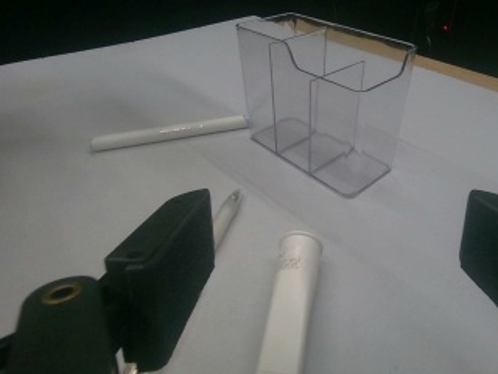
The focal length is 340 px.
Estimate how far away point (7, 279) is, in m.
0.201
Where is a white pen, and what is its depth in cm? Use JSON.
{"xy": [168, 133], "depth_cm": 31.7}
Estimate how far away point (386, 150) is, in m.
0.262
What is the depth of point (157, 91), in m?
0.408
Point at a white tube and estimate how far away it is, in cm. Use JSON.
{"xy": [285, 335], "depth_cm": 15.4}
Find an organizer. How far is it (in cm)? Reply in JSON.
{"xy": [340, 144], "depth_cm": 23.5}
